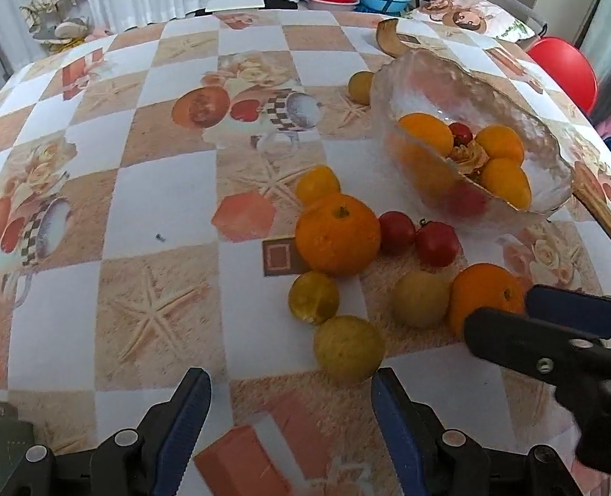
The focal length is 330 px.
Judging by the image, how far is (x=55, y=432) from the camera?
9.8cm

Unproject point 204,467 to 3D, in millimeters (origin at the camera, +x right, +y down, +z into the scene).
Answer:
(-39, 85, 102)

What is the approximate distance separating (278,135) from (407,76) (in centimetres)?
9.2

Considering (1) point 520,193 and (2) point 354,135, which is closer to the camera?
(1) point 520,193

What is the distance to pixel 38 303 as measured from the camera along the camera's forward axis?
0.128 meters

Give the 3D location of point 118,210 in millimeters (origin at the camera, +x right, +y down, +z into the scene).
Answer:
(-102, -24, 159)

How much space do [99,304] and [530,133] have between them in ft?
0.894

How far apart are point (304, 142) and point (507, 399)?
0.592 ft

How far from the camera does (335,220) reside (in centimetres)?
12.9

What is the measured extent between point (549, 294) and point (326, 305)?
0.115 m

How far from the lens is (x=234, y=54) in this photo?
248 mm

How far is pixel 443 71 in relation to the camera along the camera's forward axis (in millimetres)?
183

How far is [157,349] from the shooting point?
4.90 inches

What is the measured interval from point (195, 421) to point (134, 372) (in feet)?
0.156

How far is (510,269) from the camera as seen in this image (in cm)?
16.1

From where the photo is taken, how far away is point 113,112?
0.668ft

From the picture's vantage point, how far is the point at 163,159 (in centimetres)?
17.8

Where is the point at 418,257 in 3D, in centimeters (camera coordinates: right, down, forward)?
(5.6, 0.4, 15.6)

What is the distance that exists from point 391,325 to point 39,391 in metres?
0.172

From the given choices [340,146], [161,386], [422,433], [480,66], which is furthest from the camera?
[480,66]

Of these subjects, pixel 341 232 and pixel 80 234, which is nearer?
pixel 341 232

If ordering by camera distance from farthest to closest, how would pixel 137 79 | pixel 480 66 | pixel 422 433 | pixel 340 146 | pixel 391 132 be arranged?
pixel 480 66, pixel 137 79, pixel 340 146, pixel 391 132, pixel 422 433

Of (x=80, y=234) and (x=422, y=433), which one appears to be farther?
(x=80, y=234)
